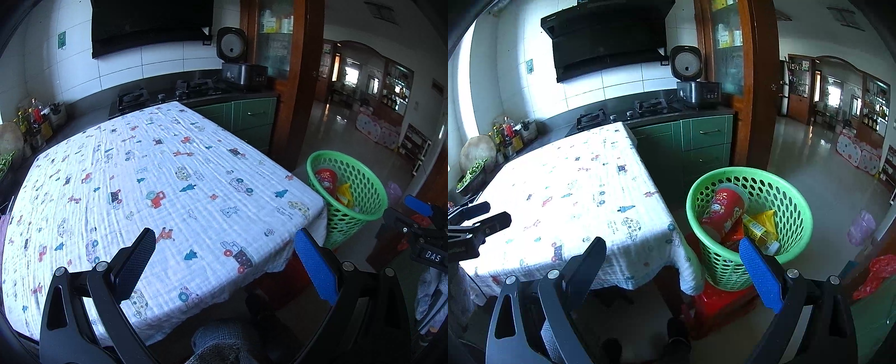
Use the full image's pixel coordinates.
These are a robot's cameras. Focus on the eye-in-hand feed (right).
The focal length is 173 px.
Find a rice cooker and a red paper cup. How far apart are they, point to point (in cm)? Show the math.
Rice cooker: pixel (697, 90), depth: about 94.9 cm
Red paper cup: pixel (724, 214), depth: about 33.7 cm
Offset in the image plane: about 68.6 cm
Depth offset = 94.9 - 33.7 = 61.2 cm
Distance = sqrt(offset in the image plane^2 + depth offset^2) = sqrt(68.6^2 + 61.2^2) = 91.9 cm
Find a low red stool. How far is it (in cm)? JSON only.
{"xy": [725, 305], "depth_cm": 37.4}
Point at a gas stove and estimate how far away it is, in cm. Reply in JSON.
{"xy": [621, 113], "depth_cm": 111.3}
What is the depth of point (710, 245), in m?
0.249
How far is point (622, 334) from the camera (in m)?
0.667
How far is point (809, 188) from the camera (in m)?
1.457
